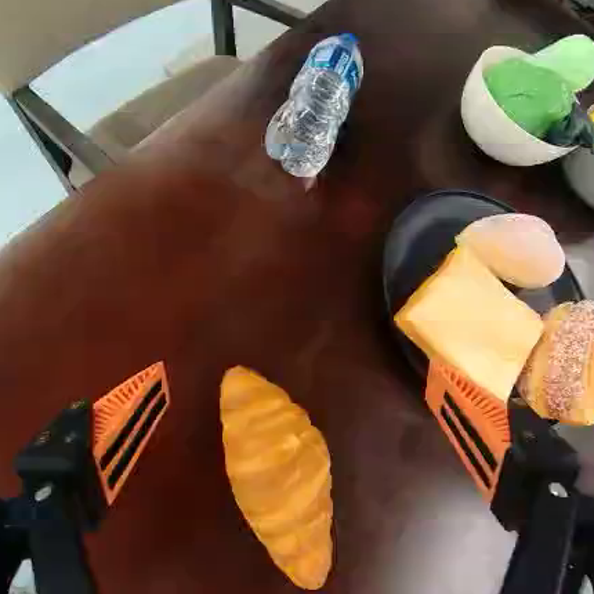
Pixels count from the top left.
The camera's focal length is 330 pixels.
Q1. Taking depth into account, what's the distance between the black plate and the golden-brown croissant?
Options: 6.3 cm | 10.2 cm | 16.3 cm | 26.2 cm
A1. 26.2 cm

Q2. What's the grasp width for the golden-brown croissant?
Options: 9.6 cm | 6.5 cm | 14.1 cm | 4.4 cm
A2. 6.5 cm

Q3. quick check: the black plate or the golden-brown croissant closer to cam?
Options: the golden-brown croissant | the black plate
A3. the golden-brown croissant

